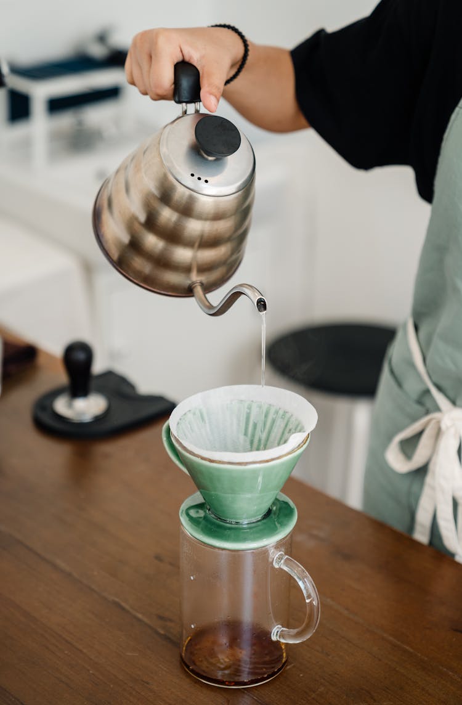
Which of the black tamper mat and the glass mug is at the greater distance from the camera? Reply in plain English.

Measured from the camera, the farther of the black tamper mat and the glass mug is the black tamper mat.

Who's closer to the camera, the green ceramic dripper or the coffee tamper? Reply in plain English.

In the depth comparison of the green ceramic dripper and the coffee tamper, the closer one is the green ceramic dripper.

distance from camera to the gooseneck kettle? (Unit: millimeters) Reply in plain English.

Looking through the camera, the gooseneck kettle is about 1136 mm away.

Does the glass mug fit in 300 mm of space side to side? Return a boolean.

True

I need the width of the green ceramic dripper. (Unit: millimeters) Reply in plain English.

Width-wise, the green ceramic dripper comes in at 112 mm.

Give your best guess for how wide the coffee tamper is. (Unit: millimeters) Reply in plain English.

The span of the coffee tamper from edge to edge is 58 mm.

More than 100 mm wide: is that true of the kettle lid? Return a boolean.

False

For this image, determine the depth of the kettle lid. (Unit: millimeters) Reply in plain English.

The distance from the camera to the kettle lid is 1118 mm.

